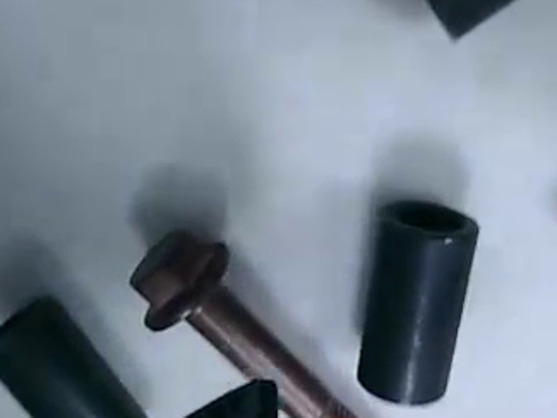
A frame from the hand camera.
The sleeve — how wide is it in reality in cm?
approximately 1.6 centimetres

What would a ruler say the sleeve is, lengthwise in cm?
approximately 3.6 centimetres

